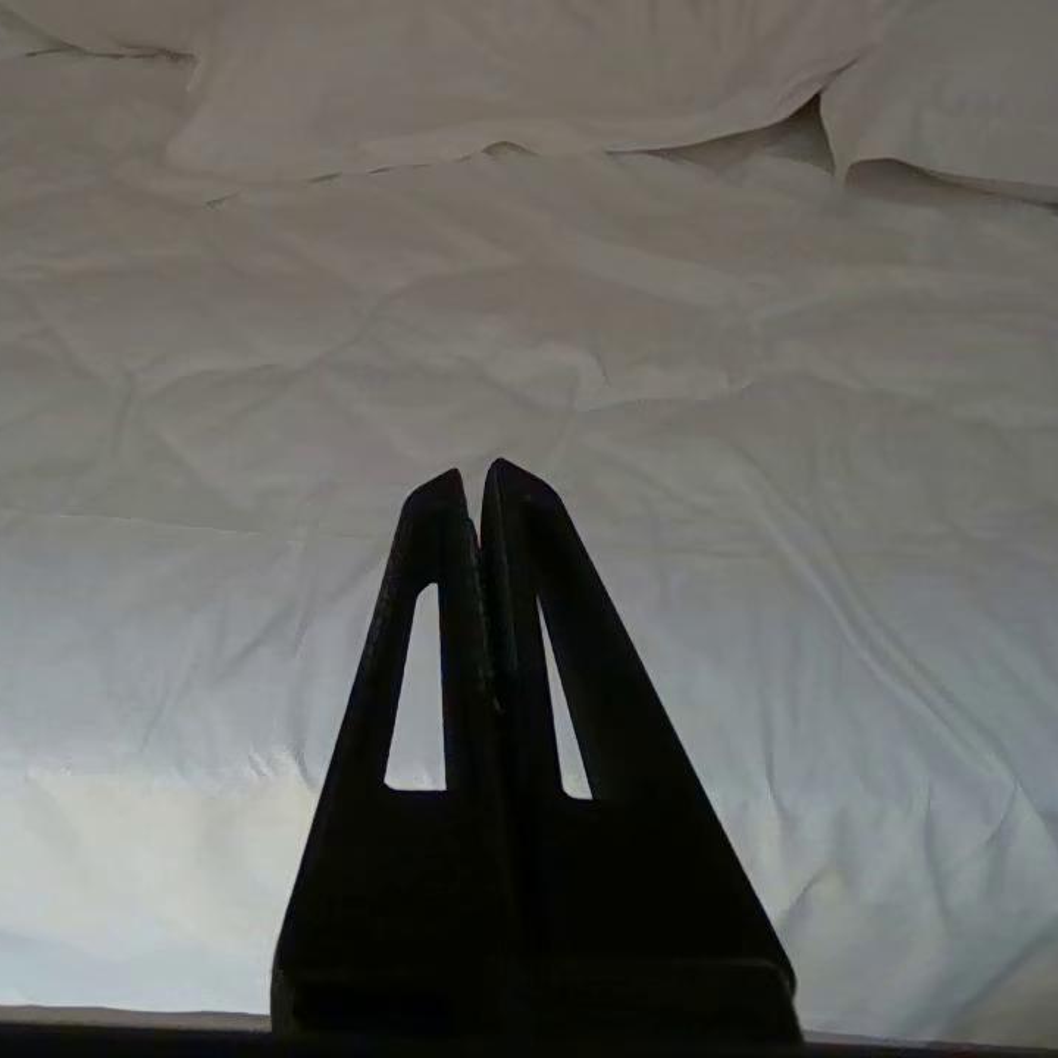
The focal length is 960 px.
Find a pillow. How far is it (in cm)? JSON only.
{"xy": [347, 85], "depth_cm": 90.3}
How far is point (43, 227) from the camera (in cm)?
85.2
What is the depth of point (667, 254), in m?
0.789
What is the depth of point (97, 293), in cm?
76.8
